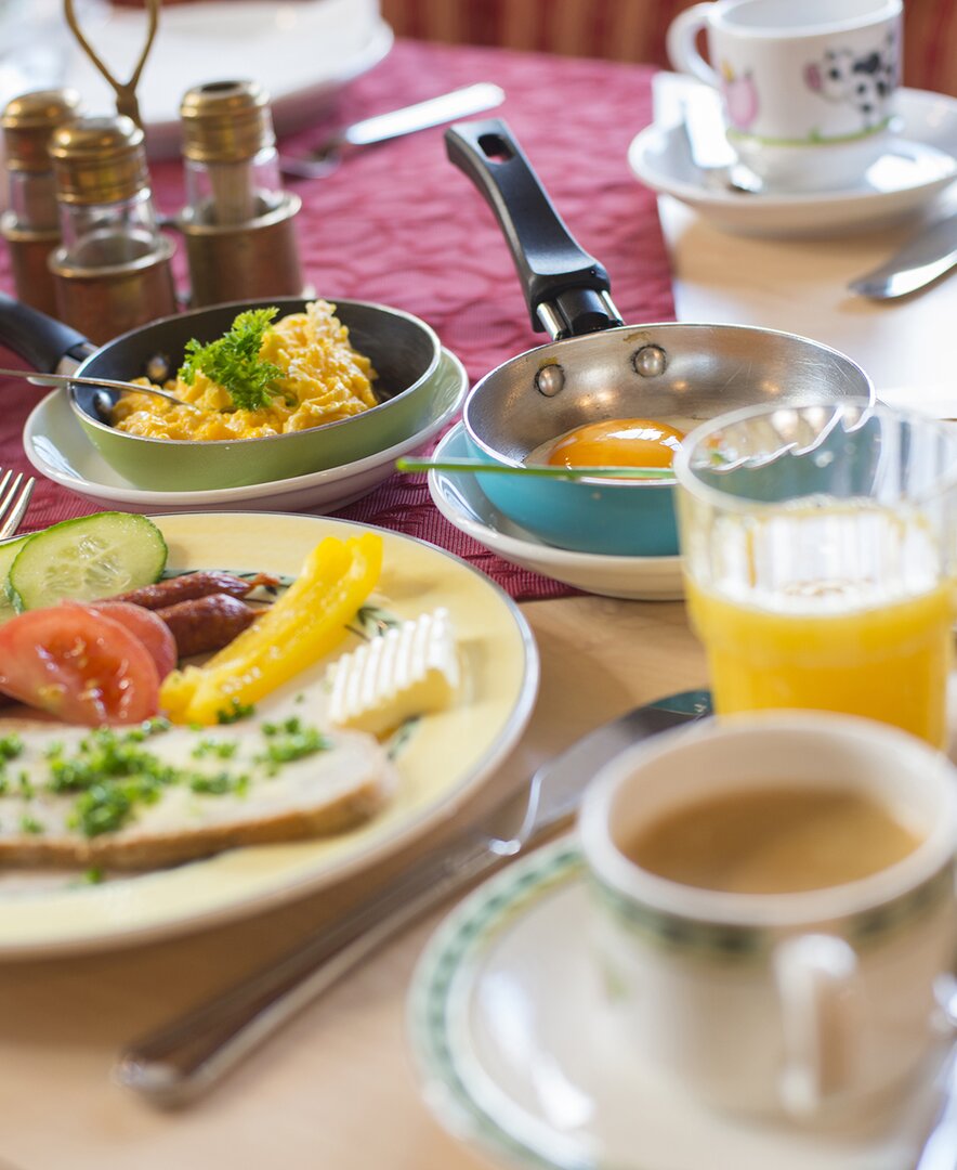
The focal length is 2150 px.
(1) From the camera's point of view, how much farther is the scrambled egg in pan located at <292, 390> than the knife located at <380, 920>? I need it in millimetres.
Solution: about 204 millimeters
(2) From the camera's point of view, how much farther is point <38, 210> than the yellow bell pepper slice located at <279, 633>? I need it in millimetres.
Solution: about 292 millimeters
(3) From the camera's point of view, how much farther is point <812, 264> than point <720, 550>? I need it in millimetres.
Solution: about 349 millimeters
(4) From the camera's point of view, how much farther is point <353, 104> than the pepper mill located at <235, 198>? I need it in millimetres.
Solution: about 274 millimeters
